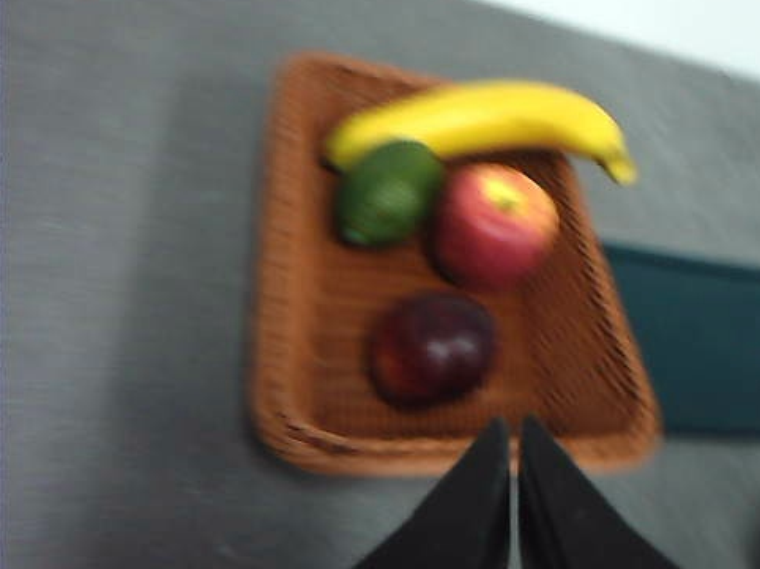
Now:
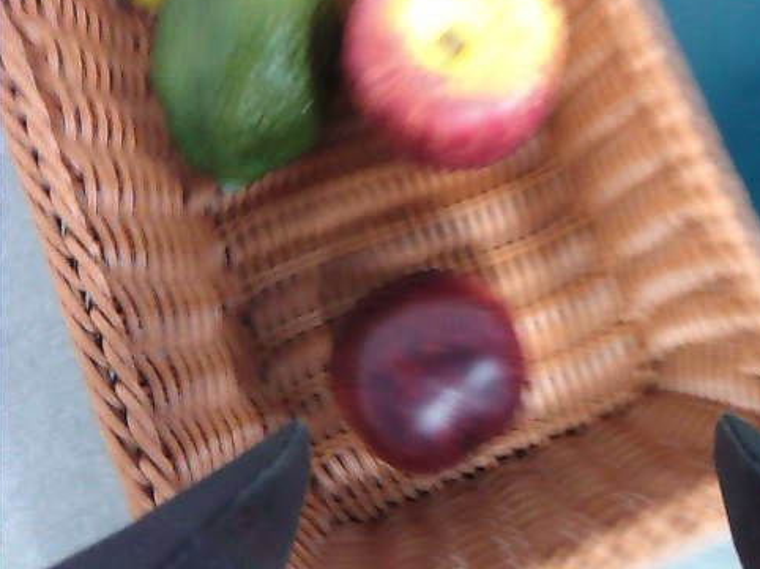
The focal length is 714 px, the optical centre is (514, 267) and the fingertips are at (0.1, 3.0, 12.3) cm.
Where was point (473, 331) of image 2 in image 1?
[471, 318]
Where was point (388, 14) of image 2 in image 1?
[478, 183]
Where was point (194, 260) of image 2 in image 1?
[317, 269]
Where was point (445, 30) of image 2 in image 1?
[504, 198]
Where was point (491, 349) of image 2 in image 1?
[478, 332]
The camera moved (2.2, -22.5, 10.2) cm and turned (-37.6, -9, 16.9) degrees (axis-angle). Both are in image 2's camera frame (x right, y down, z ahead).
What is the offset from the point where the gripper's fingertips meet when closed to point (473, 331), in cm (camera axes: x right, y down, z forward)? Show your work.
In image 1: (471, 318)
Lens distortion: small
Corrected for the turn = (471, 318) rotated by (37.6, 9, -16.9) degrees = (528, -205)
Shift in y = -205 - 331 = -536 px
Pixels from centre = -205 - 267 = -472 px
Depth = (focal length * move down - pixels from centre * move ahead) / shift = (714 * (-22.5) - (-472) * 10.2) / (-536) = (-16065 - (-4814.4)) / (-536) = -11250.6 / (-536) = 21.0 cm
Right of the camera = (x - centre x) * depth / focal length = (473 - 514) * 21.0 / 714 = -1.2 cm
Down from the camera = (y - centre y) * depth / focal length = (331 - 267) * 21.0 / 714 = 1.9 cm
Offset = (right, down, depth) - fingertips = (-1.2, 1.9, 21.0) - (0.1, 3.0, 12.3) = (-1.3, -1.1, 8.7) cm
Between the fingers? no
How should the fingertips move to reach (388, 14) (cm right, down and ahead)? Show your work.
In image 1: (478, 183)
Lens distortion: small
Corrected for the turn = (478, 183) rotated by (37.6, 9, -16.9) degrees = (480, -419)
Shift in y = -419 - 14 = -433 px
Pixels from centre = -419 - 267 = -686 px
Depth = (focal length * move down - pixels from centre * move ahead) / shift = (714 * (-22.5) - (-686) * 10.2) / (-433) = (-16065 - (-6997.2)) / (-433) = -9067.8 / (-433) = 20.9 cm
Right of the camera = (x - centre x) * depth / focal length = (388 - 514) * 20.9 / 714 = -3.7 cm
Down from the camera = (y - centre y) * depth / focal length = (14 - 267) * 20.9 / 714 = -7.4 cm
Offset = (right, down, depth) - fingertips = (-3.7, -7.4, 20.9) - (0.1, 3.0, 12.3) = (-3.8, -10.4, 8.6) cm
Between the fingers? no
